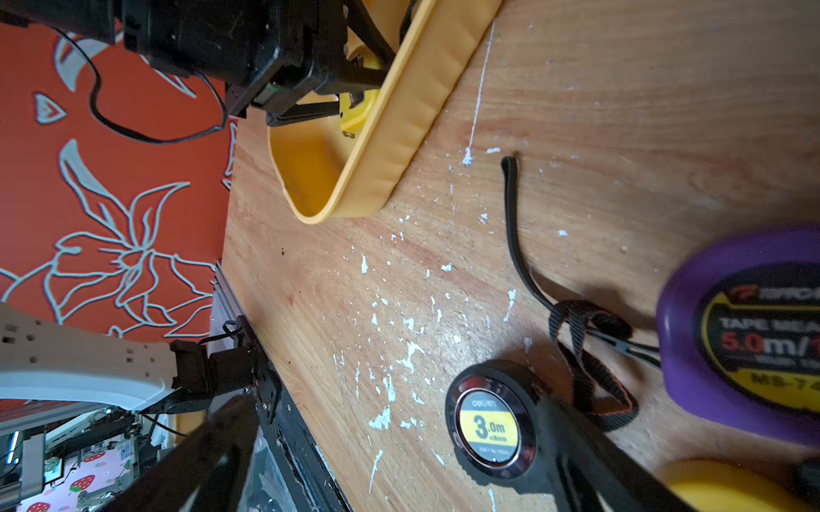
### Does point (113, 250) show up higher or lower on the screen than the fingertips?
Higher

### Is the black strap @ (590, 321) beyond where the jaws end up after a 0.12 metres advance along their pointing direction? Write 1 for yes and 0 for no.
0

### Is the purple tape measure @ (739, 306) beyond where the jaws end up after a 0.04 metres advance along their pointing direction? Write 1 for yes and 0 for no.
0

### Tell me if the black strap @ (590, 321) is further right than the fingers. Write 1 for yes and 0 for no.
1

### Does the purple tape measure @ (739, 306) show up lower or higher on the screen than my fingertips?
Higher

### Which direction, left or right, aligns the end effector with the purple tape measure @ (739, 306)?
Right

